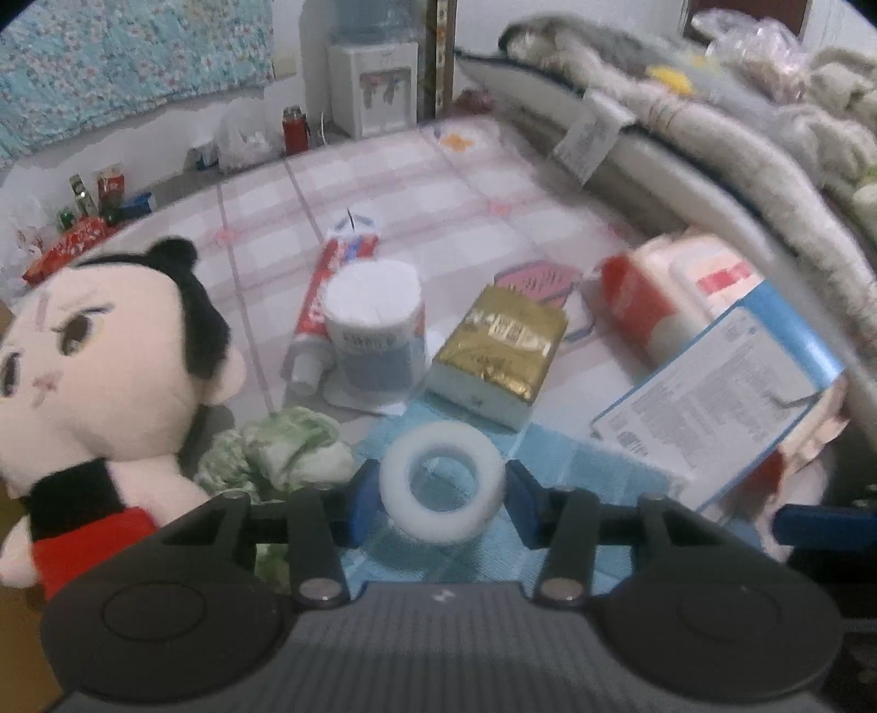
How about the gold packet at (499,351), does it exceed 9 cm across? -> no
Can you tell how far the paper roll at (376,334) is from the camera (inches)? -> roughly 7.2 in
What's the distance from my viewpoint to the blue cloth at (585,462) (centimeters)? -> roughly 19.1 cm
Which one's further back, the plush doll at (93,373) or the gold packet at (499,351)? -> the gold packet
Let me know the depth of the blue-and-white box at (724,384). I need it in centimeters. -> roughly 17.4 cm
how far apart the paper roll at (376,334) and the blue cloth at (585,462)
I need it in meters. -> roughly 0.119 m
